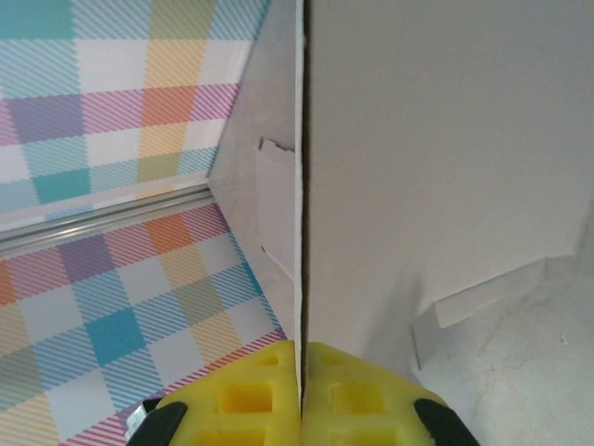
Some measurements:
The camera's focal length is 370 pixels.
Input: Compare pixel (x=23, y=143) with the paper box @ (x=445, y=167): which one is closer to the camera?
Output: paper box @ (x=445, y=167)
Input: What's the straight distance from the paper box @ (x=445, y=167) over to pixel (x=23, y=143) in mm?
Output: 581
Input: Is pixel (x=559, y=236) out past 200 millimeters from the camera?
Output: Yep.
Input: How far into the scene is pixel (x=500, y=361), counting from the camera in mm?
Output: 386
